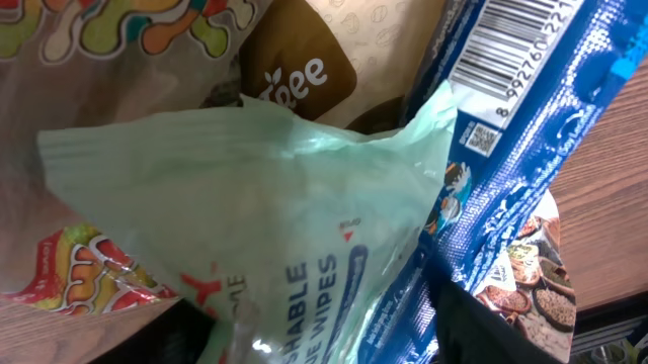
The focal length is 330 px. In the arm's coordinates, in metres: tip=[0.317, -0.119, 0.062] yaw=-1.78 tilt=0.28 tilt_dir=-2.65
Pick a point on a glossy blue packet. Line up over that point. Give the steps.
Glossy blue packet: pixel (539, 59)
Where the gripper would land: (322, 299)
Gap right in the image ≈ 0.049 m
Gap up in the image ≈ 0.065 m
Image right, in the arm's axes = (cos(yaw), sin(yaw)) = (cos(-1.78), sin(-1.78)) = (-0.208, -0.978)
Image up, in the arm's axes = (-sin(yaw), cos(yaw)) = (0.978, -0.208)
Move = gap right · image right + gap up · image up = 0.049 · (-0.208, -0.978) + 0.065 · (0.978, -0.208) = (0.053, -0.061) m
Goal = tip + move = (0.317, -0.119) + (0.053, -0.061) = (0.370, -0.180) m
Length of the move = √(0.053² + (-0.061)²) = 0.081 m
Lined up already (within 0.02 m)? 0.081 ≥ 0.02, so no
